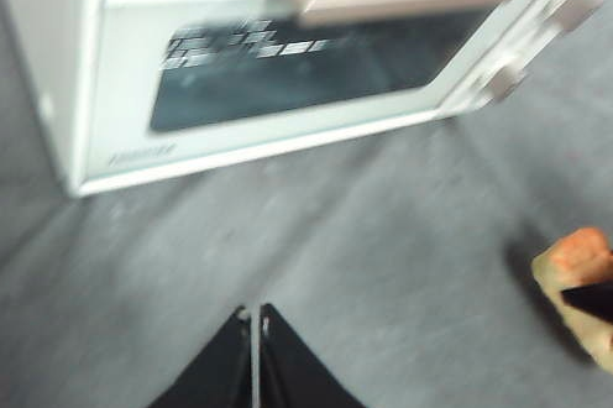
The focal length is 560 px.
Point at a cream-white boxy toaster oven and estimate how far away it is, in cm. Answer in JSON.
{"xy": [202, 29], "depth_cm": 26.1}
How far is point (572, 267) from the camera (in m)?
0.401
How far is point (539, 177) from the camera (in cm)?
51.7
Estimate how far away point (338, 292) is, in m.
0.389
